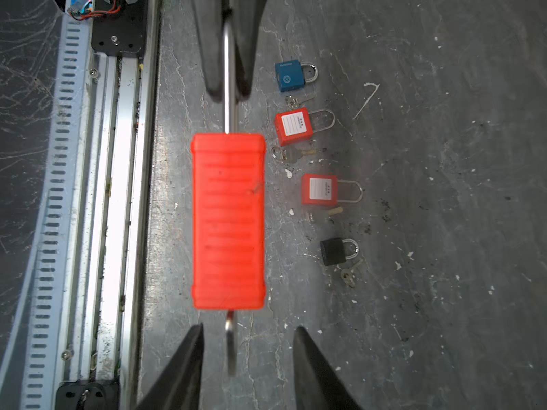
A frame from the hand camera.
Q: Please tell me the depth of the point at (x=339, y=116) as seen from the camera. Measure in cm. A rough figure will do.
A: Approximately 36cm.
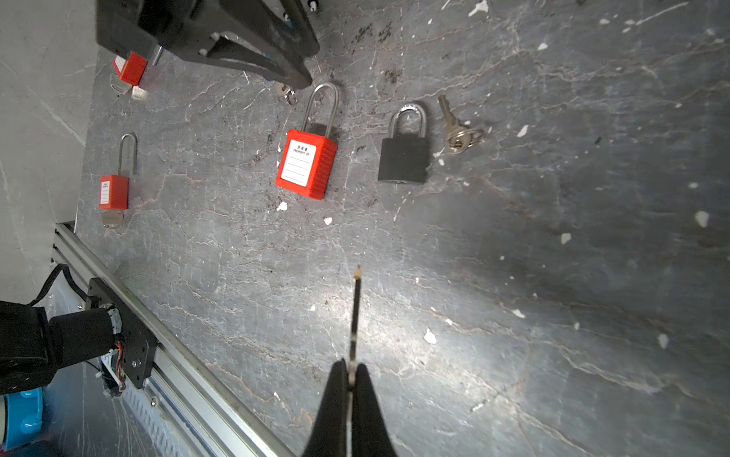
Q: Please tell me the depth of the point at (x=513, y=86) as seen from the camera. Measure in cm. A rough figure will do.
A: Approximately 15cm.
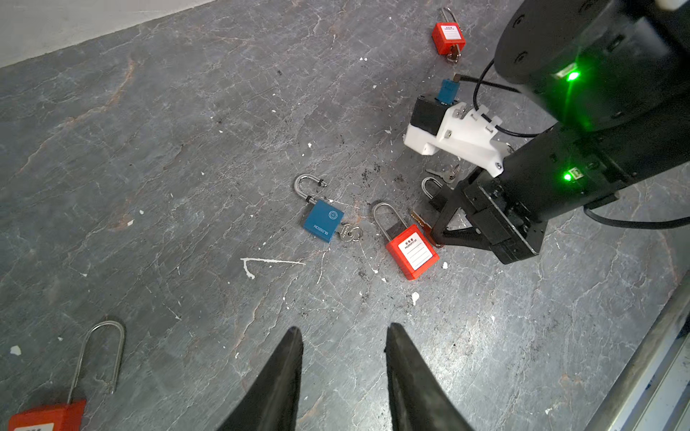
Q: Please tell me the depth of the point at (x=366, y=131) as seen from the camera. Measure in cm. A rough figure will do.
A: Approximately 34cm.
